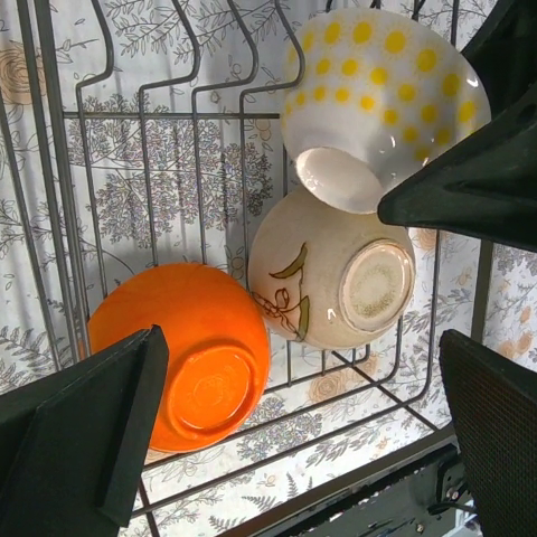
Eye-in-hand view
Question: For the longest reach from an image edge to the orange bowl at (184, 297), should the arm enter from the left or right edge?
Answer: Right

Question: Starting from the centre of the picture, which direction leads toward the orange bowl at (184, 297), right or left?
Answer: Left

